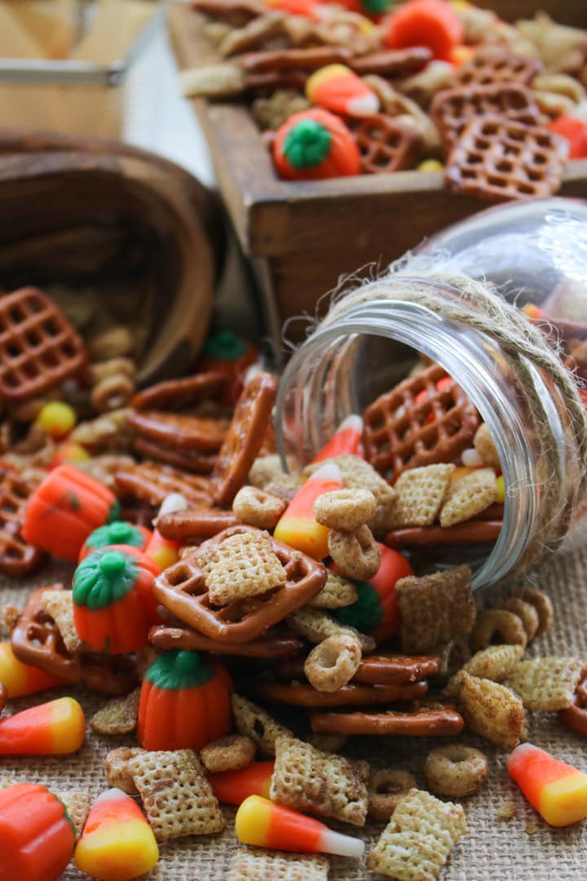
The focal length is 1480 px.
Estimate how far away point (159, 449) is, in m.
0.358
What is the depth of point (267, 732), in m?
0.278
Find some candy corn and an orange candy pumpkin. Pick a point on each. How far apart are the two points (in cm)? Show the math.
Candy corn: at (289, 830), depth ≈ 26.1 cm
Orange candy pumpkin: at (184, 702), depth ≈ 27.6 cm
Offset across the image ≈ 2.8 cm
Depth offset = 27.6 - 26.1 = 1.5 cm
Total distance = √(offset across the image² + depth offset²) = √(2.8² + 1.5²) = 3.2 cm
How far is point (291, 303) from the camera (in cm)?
37.5
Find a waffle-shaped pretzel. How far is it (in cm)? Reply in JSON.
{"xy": [340, 695], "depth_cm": 27.3}
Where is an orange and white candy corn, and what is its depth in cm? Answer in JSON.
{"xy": [303, 514], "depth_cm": 29.1}
